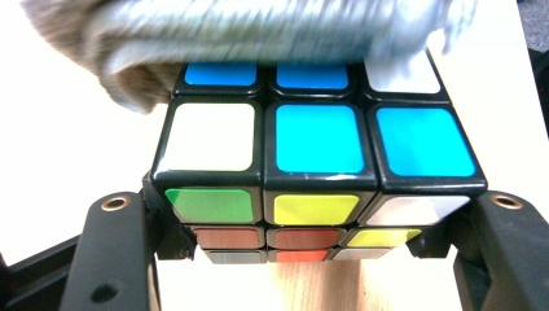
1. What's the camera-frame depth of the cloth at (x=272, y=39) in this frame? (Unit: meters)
It's roughly 0.074 meters from the lens.
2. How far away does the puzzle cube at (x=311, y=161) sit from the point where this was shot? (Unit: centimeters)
It's about 6.0 centimeters away.
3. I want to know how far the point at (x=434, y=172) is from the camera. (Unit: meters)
It's 0.060 meters away.
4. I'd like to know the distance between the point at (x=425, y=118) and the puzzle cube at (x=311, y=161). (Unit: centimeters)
About 3.1 centimeters apart.
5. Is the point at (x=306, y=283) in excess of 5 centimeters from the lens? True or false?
true
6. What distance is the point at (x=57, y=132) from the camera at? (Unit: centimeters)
It's roughly 16.6 centimeters from the lens.
